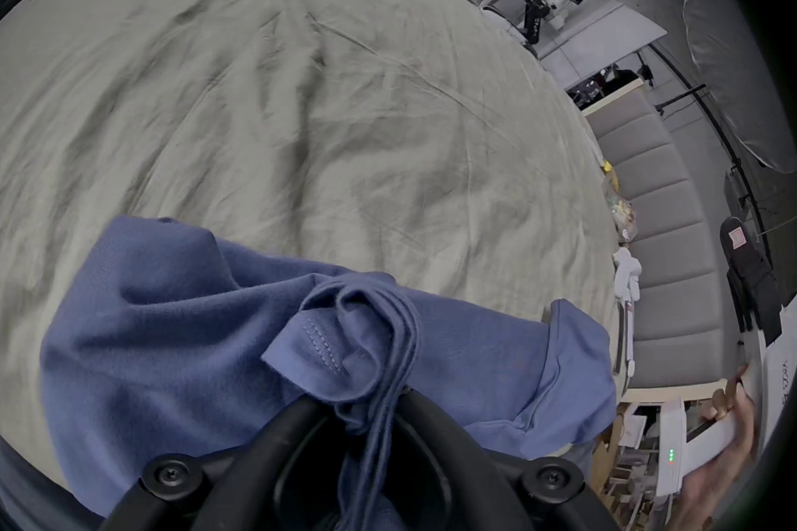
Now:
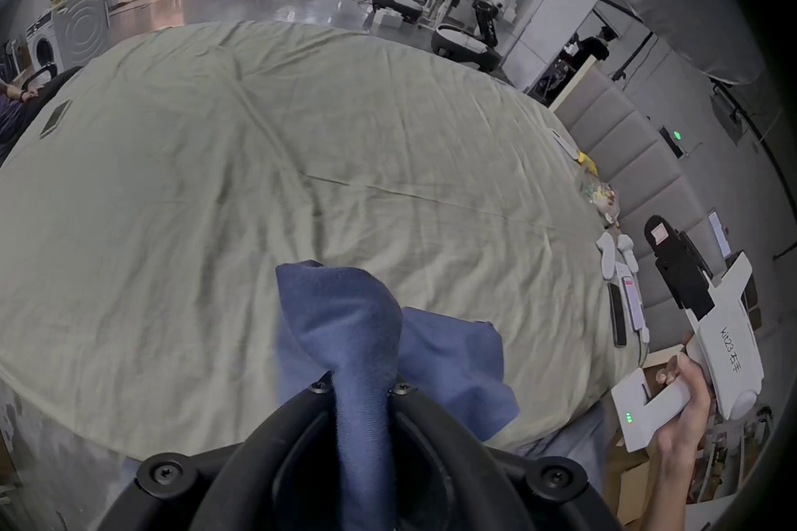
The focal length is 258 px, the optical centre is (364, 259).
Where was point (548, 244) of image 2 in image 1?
[583, 235]
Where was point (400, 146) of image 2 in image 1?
[446, 51]
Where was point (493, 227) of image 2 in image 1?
[540, 185]
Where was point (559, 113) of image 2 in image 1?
[589, 120]
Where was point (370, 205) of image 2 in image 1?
[402, 84]
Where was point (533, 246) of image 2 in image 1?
[572, 229]
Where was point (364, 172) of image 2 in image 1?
[400, 51]
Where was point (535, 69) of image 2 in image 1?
[568, 79]
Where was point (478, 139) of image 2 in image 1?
[525, 94]
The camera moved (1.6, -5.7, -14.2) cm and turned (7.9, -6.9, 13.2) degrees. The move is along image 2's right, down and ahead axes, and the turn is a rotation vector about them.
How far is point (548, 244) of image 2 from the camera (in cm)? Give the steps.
Same point in image 1: (583, 235)
Lens distortion: too large to triangulate
Depth by eye ≈ 43.6 cm
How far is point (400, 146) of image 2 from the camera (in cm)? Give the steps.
Same point in image 1: (446, 51)
Lens distortion: too large to triangulate
Depth by eye ≈ 42.1 cm
